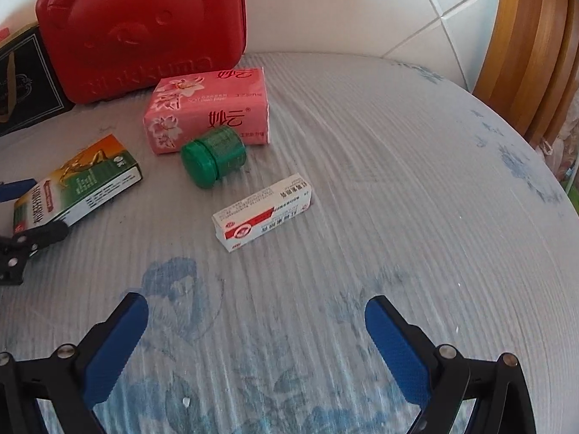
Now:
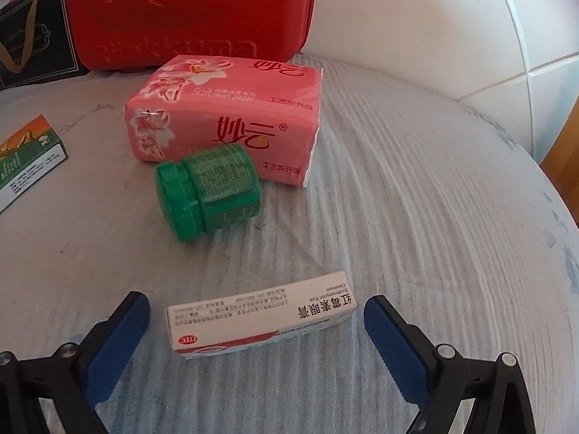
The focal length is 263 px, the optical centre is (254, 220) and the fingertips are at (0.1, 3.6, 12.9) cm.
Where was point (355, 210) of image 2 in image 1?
[304, 148]
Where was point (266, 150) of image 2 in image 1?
[241, 125]
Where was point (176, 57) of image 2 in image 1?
[161, 81]
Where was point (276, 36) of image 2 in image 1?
[224, 48]
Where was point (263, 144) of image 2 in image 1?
[238, 122]
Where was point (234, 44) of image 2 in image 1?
[195, 61]
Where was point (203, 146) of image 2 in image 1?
[201, 132]
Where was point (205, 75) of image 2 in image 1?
[190, 89]
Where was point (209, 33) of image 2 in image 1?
[175, 57]
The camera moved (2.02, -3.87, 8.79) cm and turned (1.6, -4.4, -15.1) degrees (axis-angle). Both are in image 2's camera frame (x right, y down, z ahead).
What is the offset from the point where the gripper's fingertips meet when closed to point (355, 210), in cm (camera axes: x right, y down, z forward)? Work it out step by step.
In image 1: (304, 148)
Lens distortion: too large to triangulate
Depth: about 15.3 cm
Right of the camera: about 6.2 cm
Down from the camera: about -0.6 cm
From the fingertips = (right, down, depth) - fingertips = (6.2, -0.6, 15.3) - (0.1, 3.6, 12.9) = (6.1, -4.2, 2.4) cm
Between the fingers? no
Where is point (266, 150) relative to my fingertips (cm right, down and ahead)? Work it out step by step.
In image 1: (241, 125)
Lens distortion: small
Without the rotation = (241, 125) rotated by (-1.6, 4.4, 15.1) degrees = (285, 135)
Shift in x = 285 - 266 = 19 px
Pixels from centre = 285 - 254 = 31 px
Depth = (focal length * move right - pixels from centre * move ahead) / shift = (263 * 2.02 - 31 * 8.79) / 19 = (531.26 - 272.49) / 19 = 258.77 / 19 = 13.6 cm
Right of the camera: about 0.6 cm
Down from the camera: about -3.8 cm
From the fingertips = (right, down, depth) - fingertips = (0.6, -3.8, 13.6) - (0.1, 3.6, 12.9) = (0.5, -7.4, 0.7) cm
Between the fingers? no
